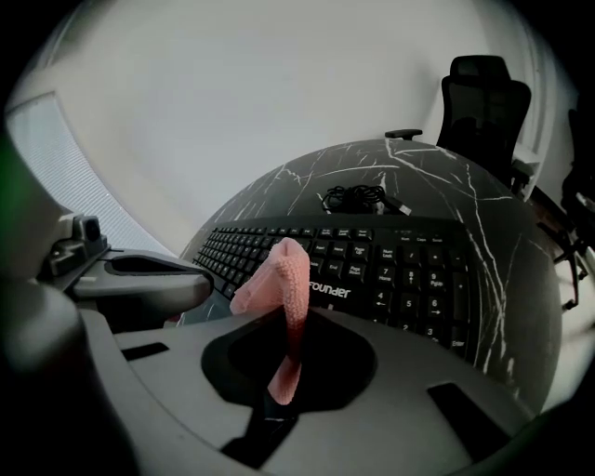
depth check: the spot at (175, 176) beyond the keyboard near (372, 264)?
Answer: yes
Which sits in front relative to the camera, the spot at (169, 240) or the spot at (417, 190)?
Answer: the spot at (417, 190)
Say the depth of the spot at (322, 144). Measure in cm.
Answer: 67.3 cm
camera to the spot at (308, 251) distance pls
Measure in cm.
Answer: 14.6 cm
